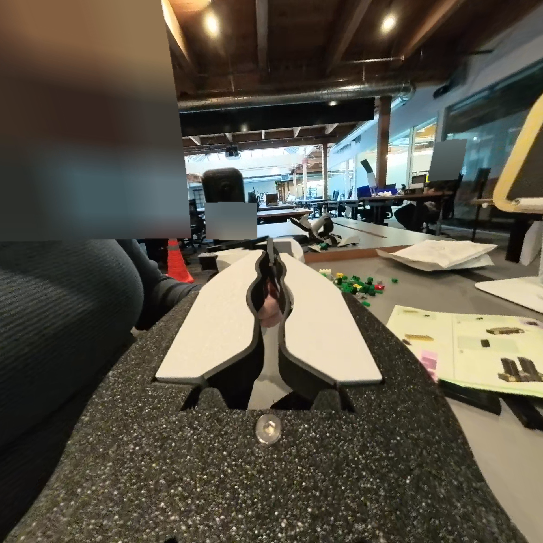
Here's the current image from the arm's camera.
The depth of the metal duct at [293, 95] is 420.4 cm.
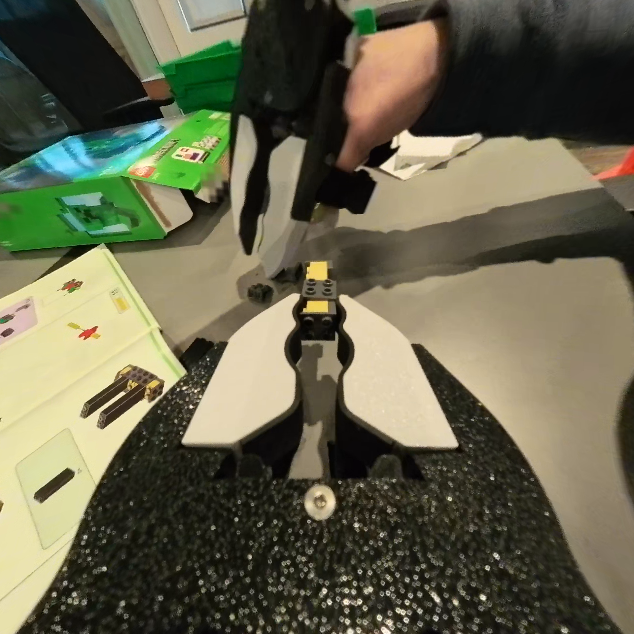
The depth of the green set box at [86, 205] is 30.0 cm.
